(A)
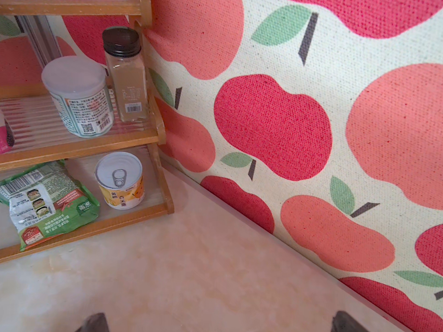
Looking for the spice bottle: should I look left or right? left
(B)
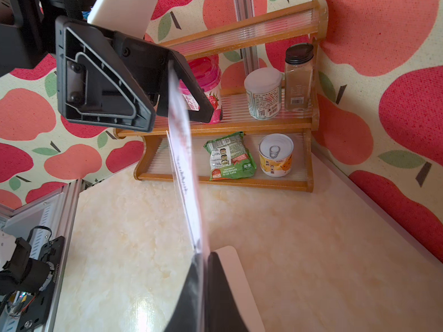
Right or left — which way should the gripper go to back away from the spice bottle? left
